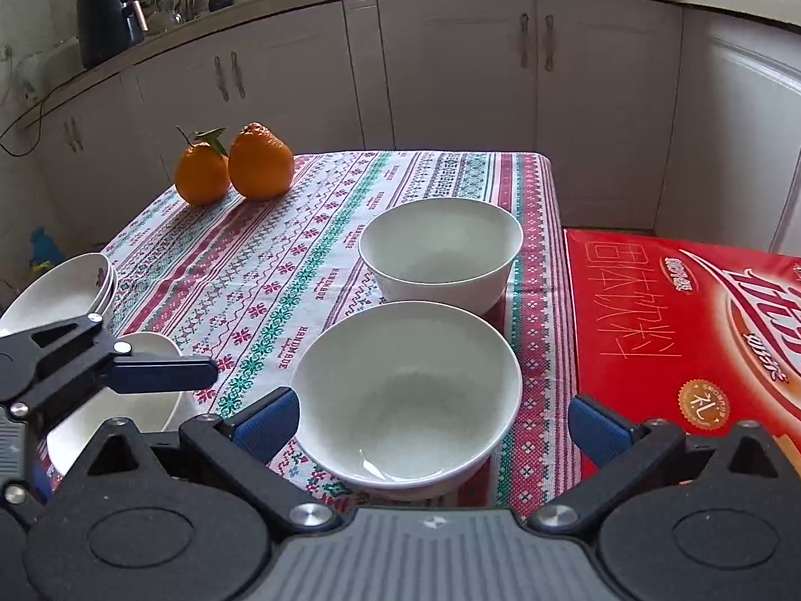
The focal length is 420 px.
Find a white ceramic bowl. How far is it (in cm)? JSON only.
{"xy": [435, 250], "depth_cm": 32.4}
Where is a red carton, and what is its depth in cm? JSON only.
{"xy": [696, 336], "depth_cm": 27.0}
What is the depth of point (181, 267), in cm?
37.5
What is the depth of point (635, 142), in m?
0.971
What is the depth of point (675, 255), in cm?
34.4
